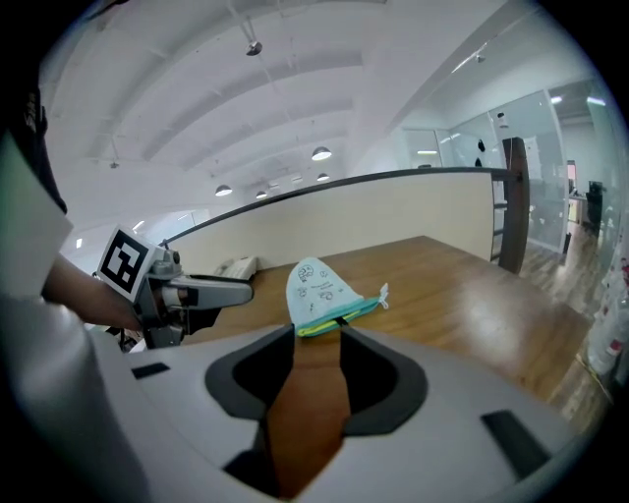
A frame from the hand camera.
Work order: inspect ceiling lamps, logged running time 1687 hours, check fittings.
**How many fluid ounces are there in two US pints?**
Two US pints hold 32 US fluid ounces.

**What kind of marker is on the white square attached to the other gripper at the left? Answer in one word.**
Fiducial

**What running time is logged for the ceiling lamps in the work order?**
The logged running time is 1687 hours.

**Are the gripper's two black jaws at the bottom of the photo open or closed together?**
The two black jaws are open, with a gap between them.

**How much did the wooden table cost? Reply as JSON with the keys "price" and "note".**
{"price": null, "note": "The photo can't show what the table cost."}

**The point at (375,257) or the point at (413,296): which one is farther away from the camera?**
The point at (375,257).

